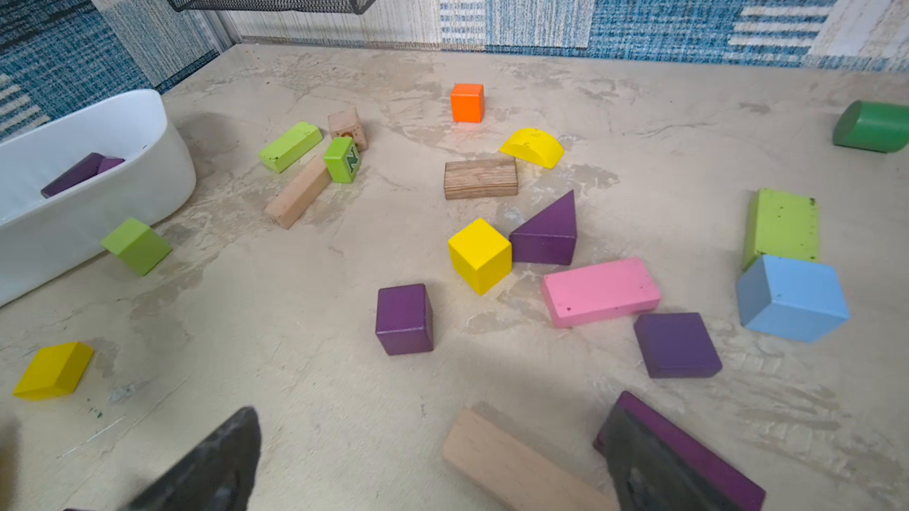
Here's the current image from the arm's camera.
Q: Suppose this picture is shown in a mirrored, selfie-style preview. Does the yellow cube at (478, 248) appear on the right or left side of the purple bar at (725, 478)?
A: Right
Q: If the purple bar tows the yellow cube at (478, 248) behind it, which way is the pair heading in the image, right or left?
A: Right
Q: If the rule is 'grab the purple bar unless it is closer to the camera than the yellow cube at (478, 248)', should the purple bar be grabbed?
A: No
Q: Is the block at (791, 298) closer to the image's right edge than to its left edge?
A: Yes
